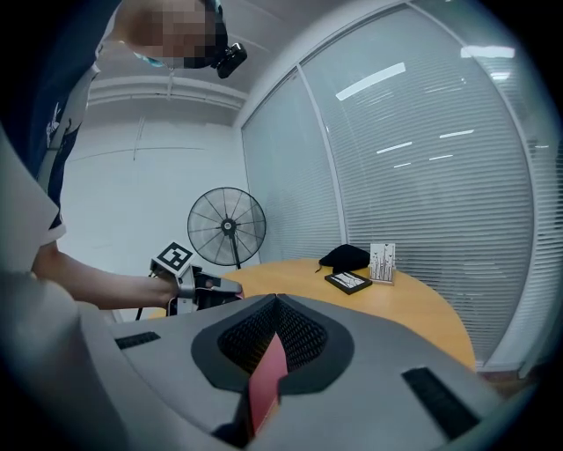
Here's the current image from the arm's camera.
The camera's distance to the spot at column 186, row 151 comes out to 1.24 m.
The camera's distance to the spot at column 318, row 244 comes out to 0.91 m.
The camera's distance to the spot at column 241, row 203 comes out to 1.21 m.
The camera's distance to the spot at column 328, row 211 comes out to 0.81 m.
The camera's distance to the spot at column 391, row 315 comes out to 0.22 m.
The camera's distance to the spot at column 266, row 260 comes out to 1.42 m.
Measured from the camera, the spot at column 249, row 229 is 1.23 m away.
